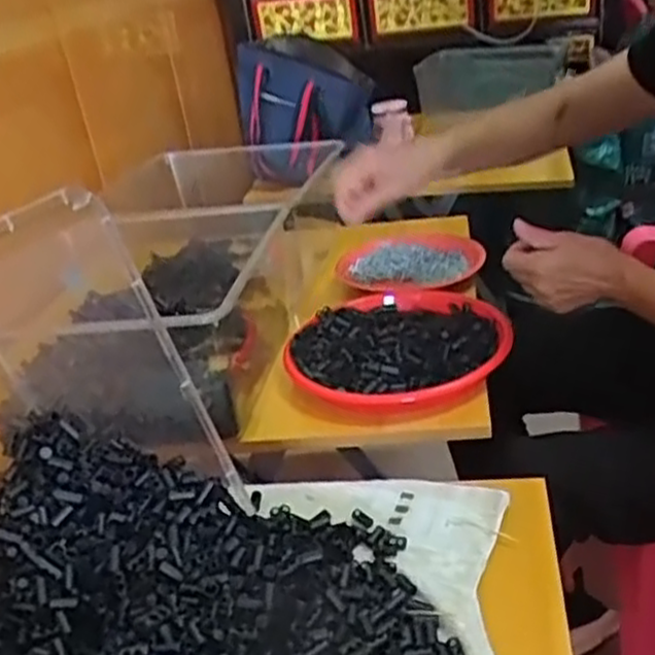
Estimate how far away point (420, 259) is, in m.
1.08
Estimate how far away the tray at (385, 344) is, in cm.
84.7
